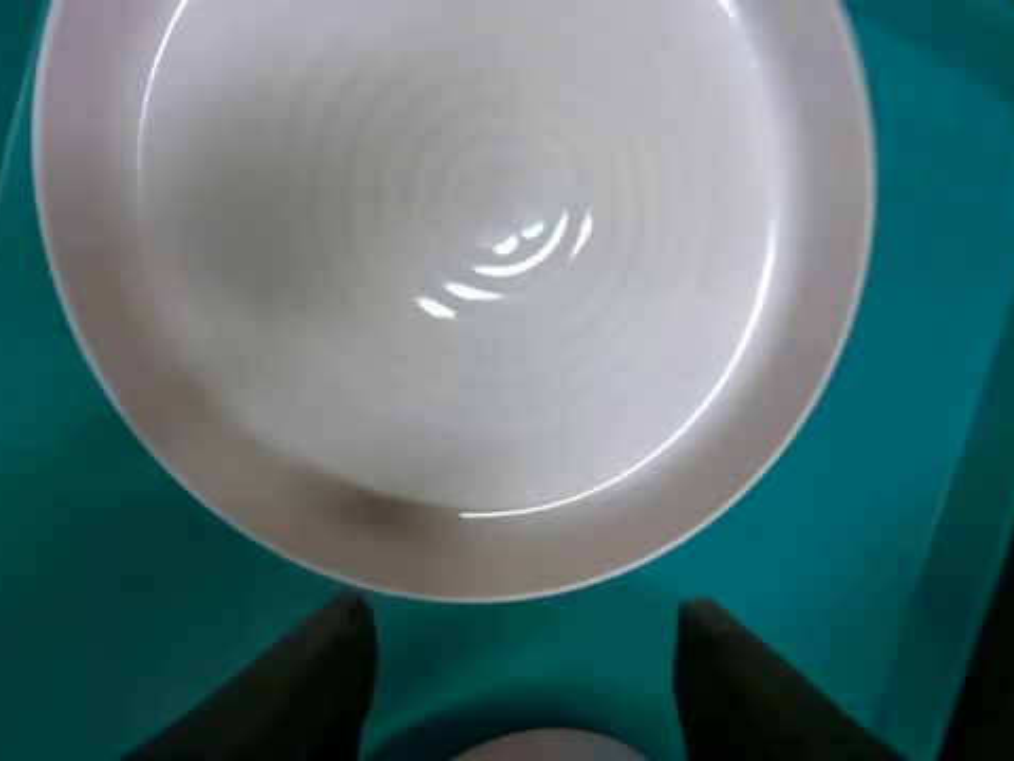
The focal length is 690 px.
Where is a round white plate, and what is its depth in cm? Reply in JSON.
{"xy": [457, 231], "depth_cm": 16.9}
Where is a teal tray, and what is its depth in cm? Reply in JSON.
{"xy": [64, 601], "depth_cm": 15.8}
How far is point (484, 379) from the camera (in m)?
0.175
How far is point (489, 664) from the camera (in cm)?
18.8
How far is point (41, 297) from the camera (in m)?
0.148
